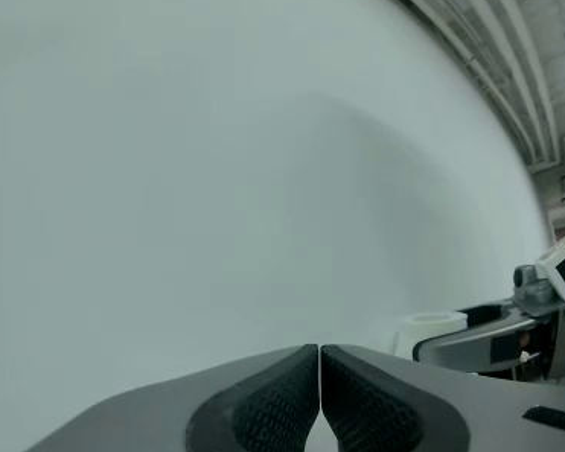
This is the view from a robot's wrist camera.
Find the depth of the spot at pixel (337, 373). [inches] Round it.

3 inches

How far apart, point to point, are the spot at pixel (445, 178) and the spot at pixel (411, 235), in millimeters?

218 millimeters

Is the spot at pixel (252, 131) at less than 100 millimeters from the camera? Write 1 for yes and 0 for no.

0

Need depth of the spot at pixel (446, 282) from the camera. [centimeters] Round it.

30 centimeters

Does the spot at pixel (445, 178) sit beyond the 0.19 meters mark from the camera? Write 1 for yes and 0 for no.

1

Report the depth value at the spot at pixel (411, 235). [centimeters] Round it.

29 centimeters

